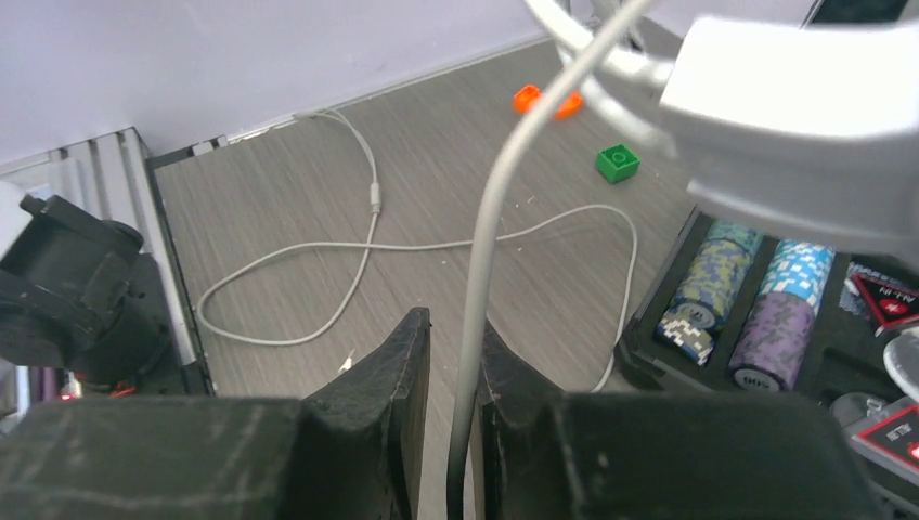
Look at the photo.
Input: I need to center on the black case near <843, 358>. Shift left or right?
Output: Right, no doubt.
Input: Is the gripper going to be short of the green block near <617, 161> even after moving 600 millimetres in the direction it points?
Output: no
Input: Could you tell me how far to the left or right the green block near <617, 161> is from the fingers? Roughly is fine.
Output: About 17 centimetres right, I think.
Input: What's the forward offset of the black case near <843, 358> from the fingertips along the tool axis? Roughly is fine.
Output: 8 centimetres.
